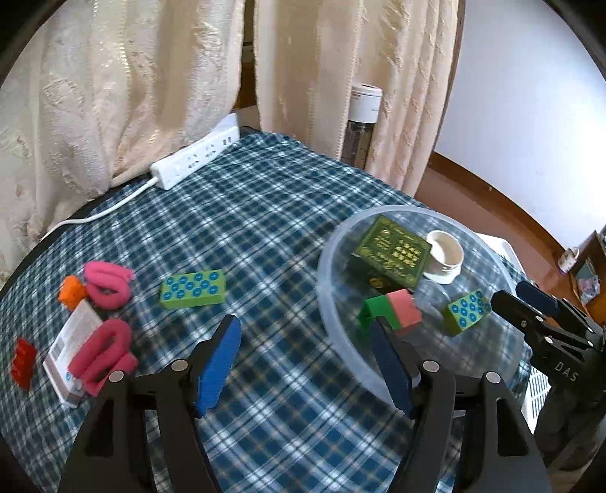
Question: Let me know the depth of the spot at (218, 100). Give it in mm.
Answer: 285 millimetres from the camera.

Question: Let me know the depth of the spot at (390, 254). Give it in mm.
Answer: 199 millimetres from the camera.

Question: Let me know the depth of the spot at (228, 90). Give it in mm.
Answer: 295 millimetres from the camera.

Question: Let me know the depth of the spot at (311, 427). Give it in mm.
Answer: 135 millimetres from the camera.

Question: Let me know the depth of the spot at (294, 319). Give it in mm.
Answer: 193 millimetres from the camera.

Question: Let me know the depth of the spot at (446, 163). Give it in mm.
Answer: 2027 millimetres from the camera.

